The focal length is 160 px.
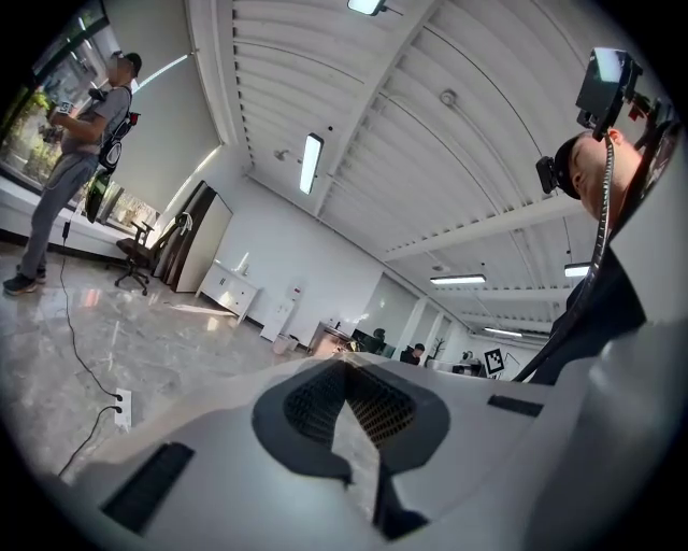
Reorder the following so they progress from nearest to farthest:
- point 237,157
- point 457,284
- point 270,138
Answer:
point 270,138 < point 237,157 < point 457,284

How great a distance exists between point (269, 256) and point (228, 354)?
7.508ft

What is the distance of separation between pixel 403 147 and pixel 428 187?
611 mm

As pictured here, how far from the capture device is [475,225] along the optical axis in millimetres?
1834

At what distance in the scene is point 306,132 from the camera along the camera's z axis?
6.057 feet

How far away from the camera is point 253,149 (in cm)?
259.2

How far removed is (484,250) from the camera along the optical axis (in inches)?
85.12

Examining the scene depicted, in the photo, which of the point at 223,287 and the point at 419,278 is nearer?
the point at 223,287

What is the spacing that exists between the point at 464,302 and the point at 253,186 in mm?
6634

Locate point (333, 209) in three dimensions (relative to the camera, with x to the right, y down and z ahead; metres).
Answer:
(-0.241, -1.464, 3.453)

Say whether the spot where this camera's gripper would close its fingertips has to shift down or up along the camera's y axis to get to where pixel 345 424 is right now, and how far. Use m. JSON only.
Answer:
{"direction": "down", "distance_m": 1.706}

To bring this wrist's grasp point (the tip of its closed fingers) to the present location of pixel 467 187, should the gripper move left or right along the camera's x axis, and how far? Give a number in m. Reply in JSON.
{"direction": "right", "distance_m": 1.434}

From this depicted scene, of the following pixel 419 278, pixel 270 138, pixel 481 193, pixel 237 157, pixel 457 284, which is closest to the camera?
pixel 481 193

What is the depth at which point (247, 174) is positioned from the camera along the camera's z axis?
10.576 ft

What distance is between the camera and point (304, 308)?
11.811 ft

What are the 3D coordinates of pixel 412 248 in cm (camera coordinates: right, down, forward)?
(137.4, -55.1, 313.4)

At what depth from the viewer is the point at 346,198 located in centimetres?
288.8

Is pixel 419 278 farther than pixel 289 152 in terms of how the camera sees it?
Yes

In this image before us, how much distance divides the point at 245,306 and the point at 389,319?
3614 mm

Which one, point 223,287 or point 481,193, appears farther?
point 223,287

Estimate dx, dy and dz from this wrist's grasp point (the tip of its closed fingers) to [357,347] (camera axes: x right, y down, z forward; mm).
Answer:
(220, 1233, 2640)

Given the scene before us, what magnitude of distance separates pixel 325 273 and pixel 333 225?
3.862 ft

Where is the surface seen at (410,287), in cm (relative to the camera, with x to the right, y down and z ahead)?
(195.2, 38.2, 463.5)

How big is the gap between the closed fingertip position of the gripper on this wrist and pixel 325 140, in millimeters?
2622

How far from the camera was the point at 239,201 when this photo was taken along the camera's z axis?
10.731 feet

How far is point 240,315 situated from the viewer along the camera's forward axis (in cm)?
274.6

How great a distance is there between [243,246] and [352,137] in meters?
3.069
